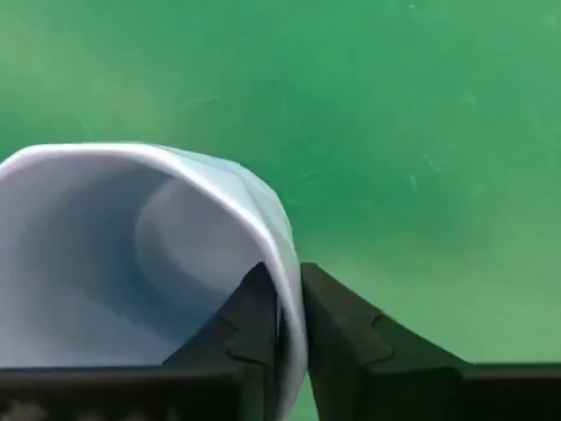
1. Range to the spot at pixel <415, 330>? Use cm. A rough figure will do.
Around 17 centimetres.
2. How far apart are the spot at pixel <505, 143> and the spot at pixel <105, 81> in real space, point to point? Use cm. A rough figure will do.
The distance is about 17 centimetres.
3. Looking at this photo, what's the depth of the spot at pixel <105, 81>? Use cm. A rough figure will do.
18 centimetres, roughly.
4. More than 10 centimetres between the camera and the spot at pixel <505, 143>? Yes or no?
yes
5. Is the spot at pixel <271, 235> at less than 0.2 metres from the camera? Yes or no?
yes
